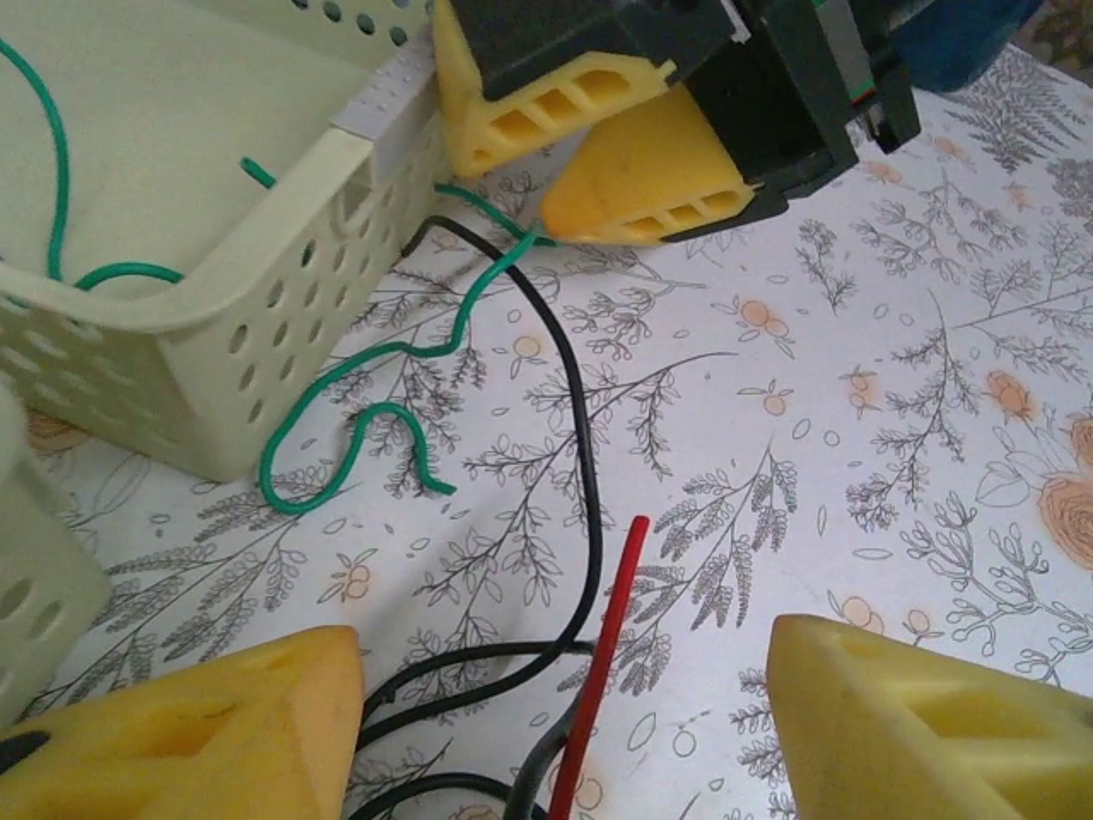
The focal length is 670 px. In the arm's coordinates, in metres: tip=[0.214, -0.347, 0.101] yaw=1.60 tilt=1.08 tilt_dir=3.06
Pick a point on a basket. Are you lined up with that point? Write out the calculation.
Basket: at (173, 89)
Spot straight below the gripper: (496, 748)
Gap right in the picture ~ -0.138 m
Gap up in the picture ~ 0.225 m
Picture right, in the arm's axes = (cos(yaw), sin(yaw)) = (cos(1.60), sin(1.60)) = (-0.029, 1.000)
Picture up, in the arm's axes = (-sin(yaw), cos(yaw)) = (-1.000, -0.029)
Move = gap right * picture right + gap up * picture up = -0.138 * (-0.029, 1.000) + 0.225 * (-1.000, -0.029) = (-0.221, -0.145) m
New position = tip + move = (0.214, -0.347) + (-0.221, -0.145) = (-0.007, -0.492) m
Length of the move = sqrt((-0.221)**2 + (-0.145)**2) = 0.264 m
Lined up (within 0.02 m)? 0.264 >= 0.02, so no
